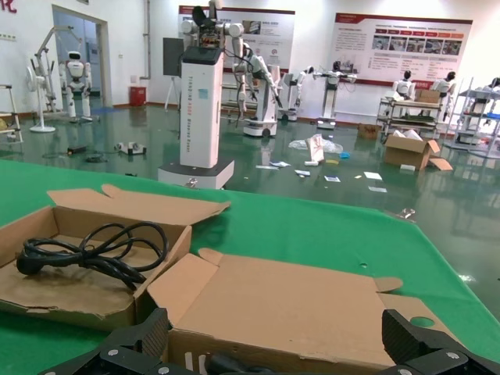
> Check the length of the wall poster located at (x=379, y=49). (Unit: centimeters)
around 259.5 cm
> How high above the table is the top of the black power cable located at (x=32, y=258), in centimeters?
around 4.8 cm
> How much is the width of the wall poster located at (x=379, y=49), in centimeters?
around 118.8 cm
